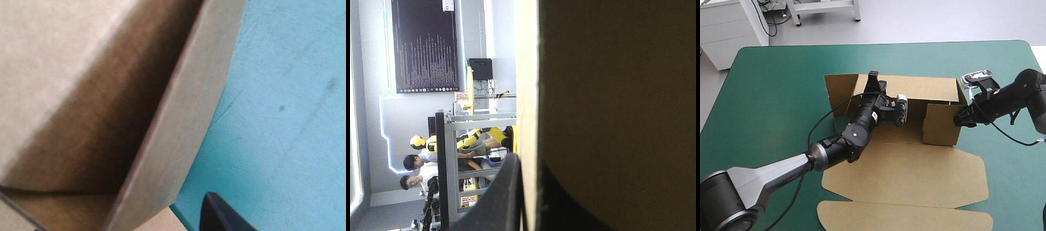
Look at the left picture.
To line up with the teal-green cover at pixel (x=282, y=89), the gripper must shift right.
From the lens, the teal-green cover at pixel (x=282, y=89) is about 236 millimetres away.
Aiming the end effector at the teal-green cover at pixel (x=282, y=89) requires, in the camera image, a move up.
